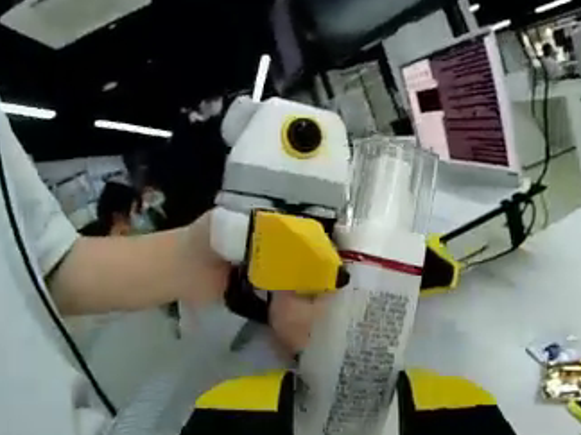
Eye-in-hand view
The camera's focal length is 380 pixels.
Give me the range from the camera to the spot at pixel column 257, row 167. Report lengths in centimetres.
22.1 centimetres
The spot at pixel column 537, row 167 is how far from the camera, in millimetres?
3254 millimetres
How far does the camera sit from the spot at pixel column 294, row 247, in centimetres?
11.5 centimetres
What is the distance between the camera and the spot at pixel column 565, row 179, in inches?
104.1 inches
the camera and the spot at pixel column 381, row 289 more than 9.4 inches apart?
no
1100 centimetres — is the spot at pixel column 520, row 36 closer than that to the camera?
yes
